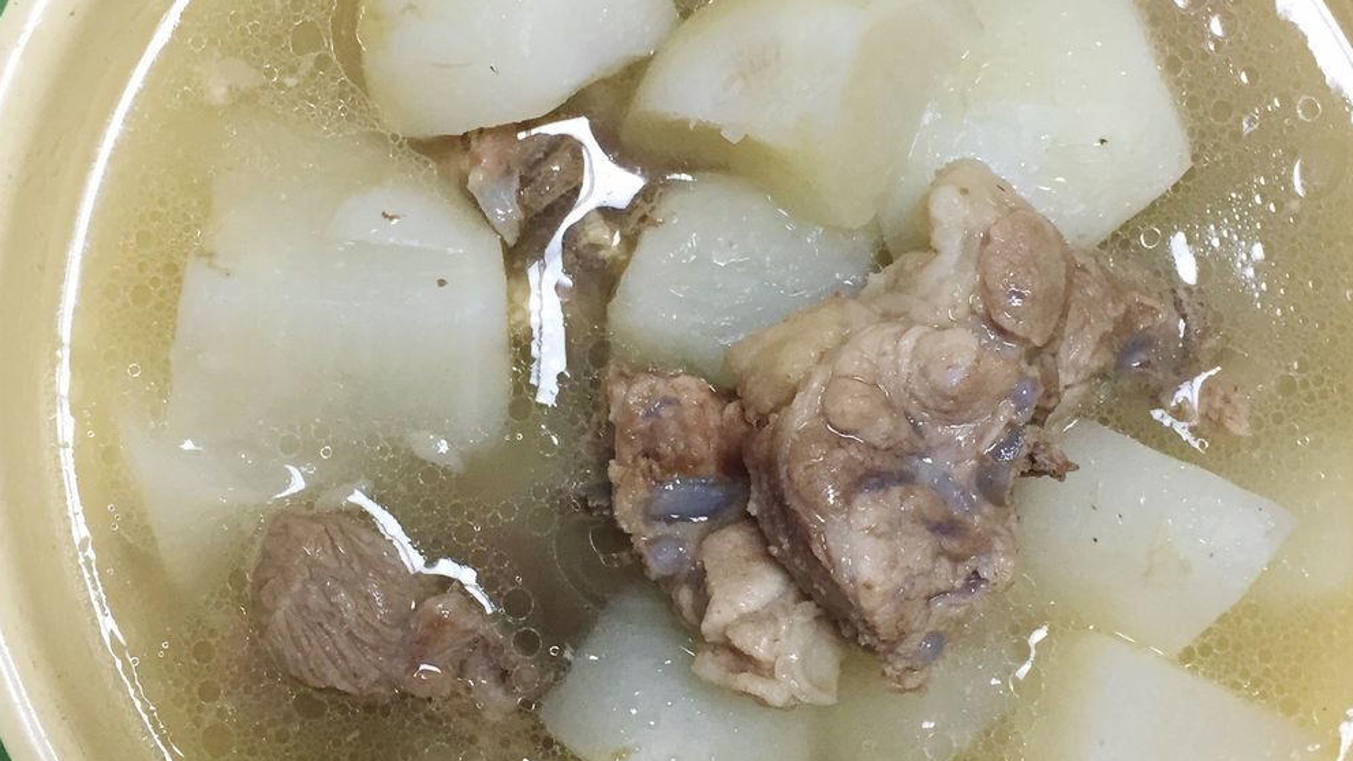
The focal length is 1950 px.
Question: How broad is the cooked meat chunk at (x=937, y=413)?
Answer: 0.051m

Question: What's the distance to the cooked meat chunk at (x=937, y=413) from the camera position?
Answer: 0.226m

